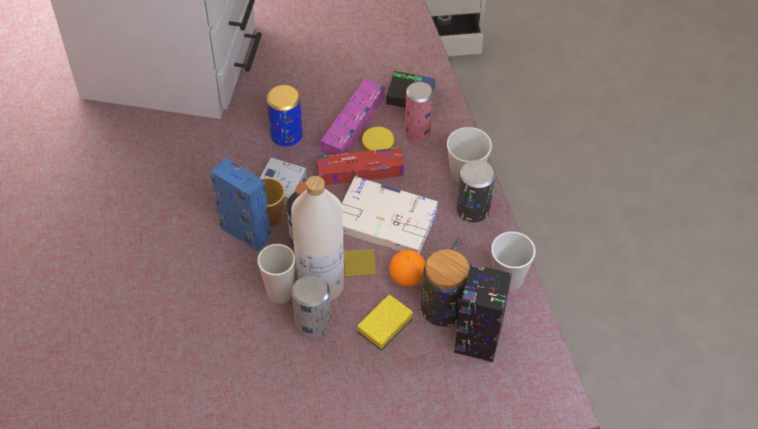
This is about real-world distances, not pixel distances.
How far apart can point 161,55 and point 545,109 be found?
130.3cm

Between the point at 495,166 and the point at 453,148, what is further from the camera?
the point at 495,166

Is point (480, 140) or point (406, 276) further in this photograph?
point (480, 140)

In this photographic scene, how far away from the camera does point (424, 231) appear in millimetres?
2230

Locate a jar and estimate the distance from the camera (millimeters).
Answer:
(443,287), 2028 millimeters

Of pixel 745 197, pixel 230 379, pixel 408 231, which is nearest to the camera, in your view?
pixel 230 379

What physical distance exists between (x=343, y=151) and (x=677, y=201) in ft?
3.66

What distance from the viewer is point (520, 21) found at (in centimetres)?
344.1

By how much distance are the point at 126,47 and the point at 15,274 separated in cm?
48.8

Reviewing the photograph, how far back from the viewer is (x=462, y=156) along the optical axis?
2.35 meters

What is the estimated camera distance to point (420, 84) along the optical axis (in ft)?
7.55

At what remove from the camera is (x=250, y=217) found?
214.4 cm

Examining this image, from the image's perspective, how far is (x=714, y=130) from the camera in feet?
10.52

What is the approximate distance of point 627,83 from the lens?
3303 millimetres

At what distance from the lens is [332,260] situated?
2.06 meters

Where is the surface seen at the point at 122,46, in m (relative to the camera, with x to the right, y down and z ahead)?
(-0.502, -0.330, 2.289)

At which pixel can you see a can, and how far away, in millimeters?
(312,306), 2023 millimeters

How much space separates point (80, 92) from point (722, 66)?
185.3 centimetres

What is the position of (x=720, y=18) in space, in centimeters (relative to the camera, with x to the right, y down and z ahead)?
(100.9, -58.0, 345.6)
